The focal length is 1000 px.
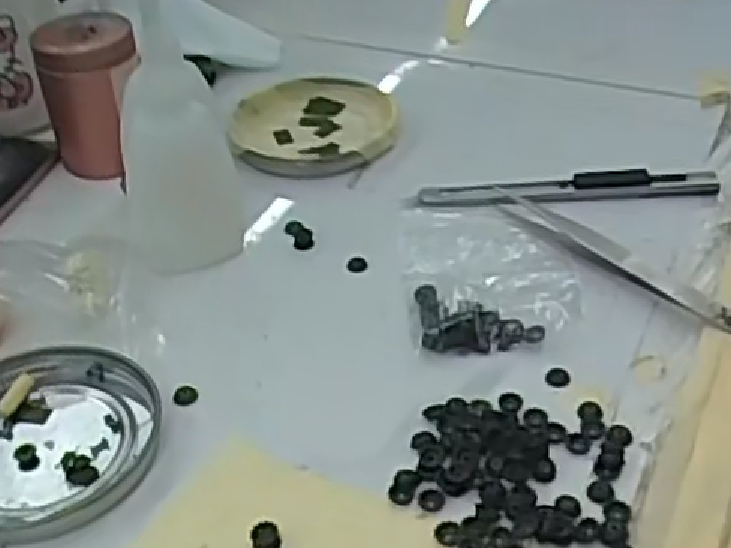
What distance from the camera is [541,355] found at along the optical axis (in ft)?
1.163

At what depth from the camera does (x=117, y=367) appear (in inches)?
13.97

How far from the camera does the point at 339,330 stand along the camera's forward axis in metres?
0.380

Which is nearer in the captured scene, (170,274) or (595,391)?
(595,391)

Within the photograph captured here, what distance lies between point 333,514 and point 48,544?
86 mm

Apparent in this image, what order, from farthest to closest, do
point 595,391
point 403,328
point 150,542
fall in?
1. point 403,328
2. point 595,391
3. point 150,542

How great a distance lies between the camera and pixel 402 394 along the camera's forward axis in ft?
1.136

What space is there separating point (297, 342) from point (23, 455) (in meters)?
0.104

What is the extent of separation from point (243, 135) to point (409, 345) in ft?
0.555

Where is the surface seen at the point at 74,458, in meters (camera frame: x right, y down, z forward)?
(-0.094, 0.060, 0.324)

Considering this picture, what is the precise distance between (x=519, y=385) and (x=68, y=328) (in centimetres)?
16.3

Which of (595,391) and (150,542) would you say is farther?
(595,391)

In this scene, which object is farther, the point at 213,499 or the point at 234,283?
the point at 234,283

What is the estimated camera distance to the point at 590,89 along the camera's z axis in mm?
520

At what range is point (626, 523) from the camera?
0.972ft

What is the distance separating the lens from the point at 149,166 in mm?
392

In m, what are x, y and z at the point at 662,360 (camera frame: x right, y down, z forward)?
(0.104, 0.030, 0.351)

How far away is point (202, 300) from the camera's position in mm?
389

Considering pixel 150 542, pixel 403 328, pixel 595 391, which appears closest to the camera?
pixel 150 542

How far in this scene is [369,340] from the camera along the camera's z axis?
0.374 metres

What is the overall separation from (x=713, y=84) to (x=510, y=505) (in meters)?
0.287

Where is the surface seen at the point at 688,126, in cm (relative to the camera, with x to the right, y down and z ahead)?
(16.0, -7.3, 49.6)

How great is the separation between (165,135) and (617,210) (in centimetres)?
18.9
